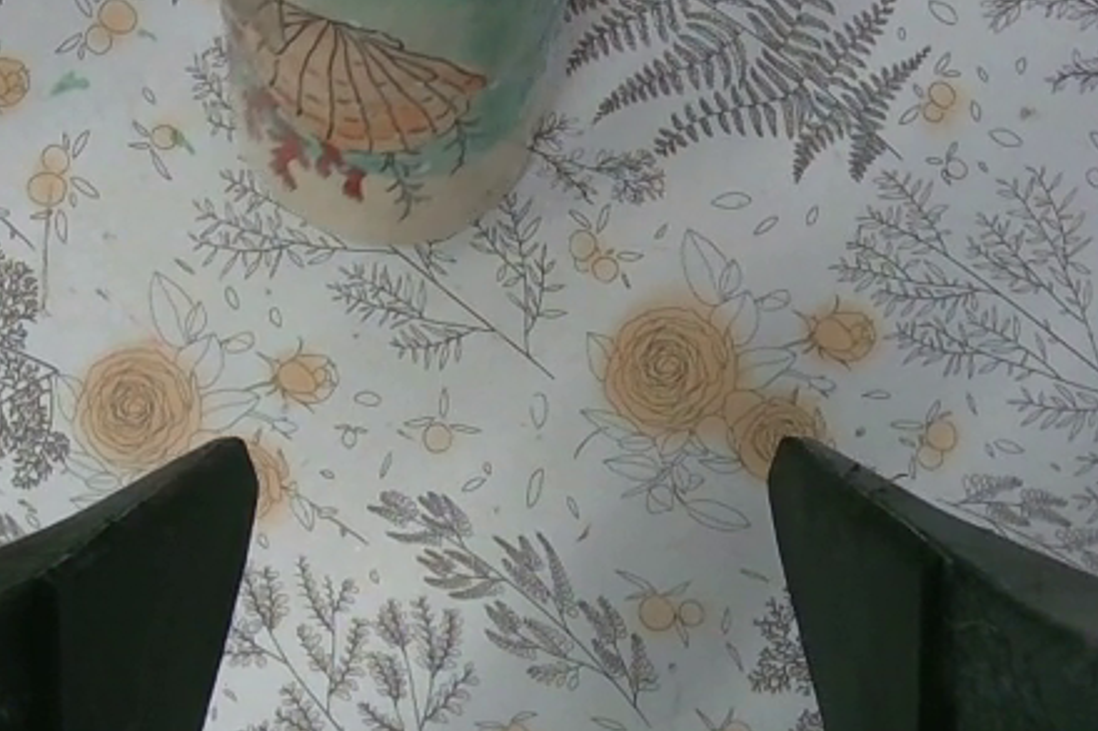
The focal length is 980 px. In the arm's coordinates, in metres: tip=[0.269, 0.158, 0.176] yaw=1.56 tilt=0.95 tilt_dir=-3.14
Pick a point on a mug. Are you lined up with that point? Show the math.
Mug: pixel (393, 41)
Going straight down, the gripper lands at: (521, 439)
Error right in the picture ~ -0.023 m
Error up in the picture ~ 0.082 m
Picture right, in the arm's axes = (cos(yaw), sin(yaw)) = (cos(1.56), sin(1.56)) = (0.011, 1.000)
Picture up, in the arm's axes = (-sin(yaw), cos(yaw)) = (-1.000, 0.011)
Move = error right * picture right + error up * picture up = -0.023 * (0.011, 1.000) + 0.082 * (-1.000, 0.011) = (-0.082, -0.022) m
New position = tip + move = (0.269, 0.158) + (-0.082, -0.022) = (0.187, 0.136) m
Distance to move = sqrt((-0.082)**2 + (-0.022)**2) = 0.085 m
Lined up (within 0.02 m)? 0.085 >= 0.02, so no
